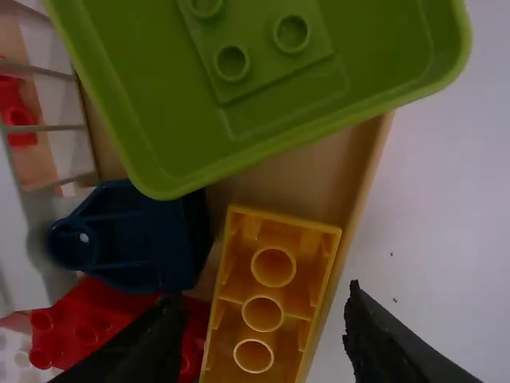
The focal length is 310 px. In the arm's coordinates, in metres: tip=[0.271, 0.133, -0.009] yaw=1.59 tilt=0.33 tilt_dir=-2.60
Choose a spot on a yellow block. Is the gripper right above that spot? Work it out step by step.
Yellow block: at (274, 302)
Spot straight below the gripper: (263, 307)
Offset right in the image ≈ 0.004 m
Offset up in the image ≈ 0.004 m
Image right, in the arm's axes = (cos(yaw), sin(yaw)) = (cos(1.59), sin(1.59)) = (-0.019, 1.000)
Image up, in the arm's axes = (-sin(yaw), cos(yaw)) = (-1.000, -0.019)
Move = offset right · image right + offset up · image up = 0.004 · (-0.019, 1.000) + 0.004 · (-1.000, -0.019) = (-0.004, 0.004) m
Target = tip + move = (0.271, 0.133) + (-0.004, 0.004) = (0.267, 0.137) m
Distance to move = √((-0.004)² + 0.004²) = 0.006 m
Lined up (within 0.02 m)? 0.006 < 0.02, so yes
